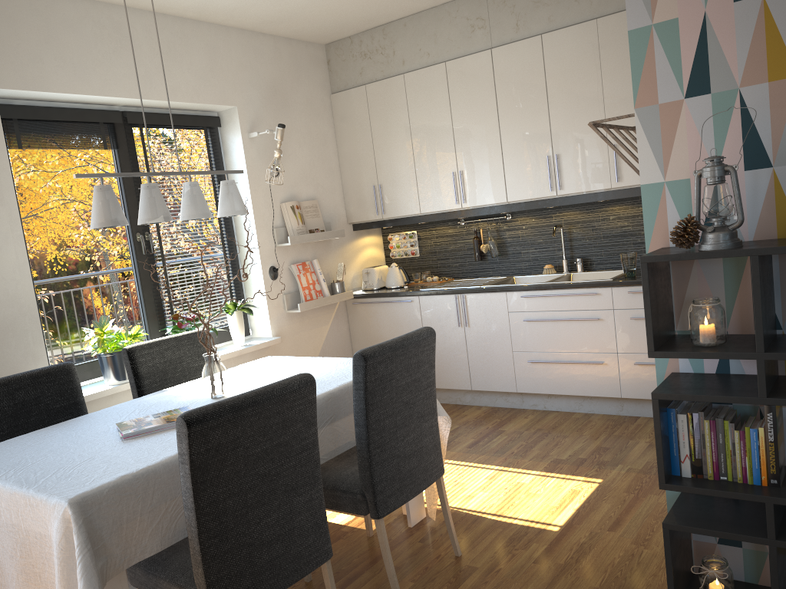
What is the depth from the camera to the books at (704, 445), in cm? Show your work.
Edge pixels: (706, 404), (703, 477)
Physical size across the line of sight ≈ 22.0 cm
Apparent size = √((706 − 703)² + (477 − 404)²) = 73 px
Focal length ≈ 680 px
Distance = focal length × physical size ÷ apparent size = 680 × 22.0 ÷ 73 = 204.9 cm
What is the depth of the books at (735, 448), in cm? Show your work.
Edge pixels: (735, 410), (737, 482)
Physical size across the line of sight ≈ 21.1 cm
Apparent size = √((737 − 735)² + (482 − 410)²) = 72 px
Distance = focal length × physical size ÷ apparent size = 680 × 21.1 ÷ 72 = 199.3 cm
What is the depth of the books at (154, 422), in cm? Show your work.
Edge pixels: (116, 426), (192, 408)
Physical size across the line of sight ≈ 28.3 cm
Apparent size = √((192 − 116)² + (426 − 408)²) = 78 px
Distance = focal length × physical size ÷ apparent size = 680 × 28.3 ÷ 78 = 246.7 cm
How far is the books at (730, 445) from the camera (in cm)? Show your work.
Edge pixels: (729, 409), (729, 481)
Physical size across the line of sight ≈ 21.2 cm
Apparent size = 481 − 409 = 72 px
Distance = focal length × physical size ÷ apparent size = 680 × 21.2 ÷ 72 = 200.2 cm
